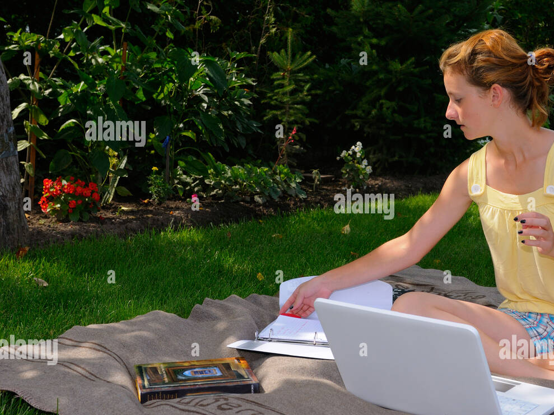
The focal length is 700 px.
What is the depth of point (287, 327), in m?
2.883
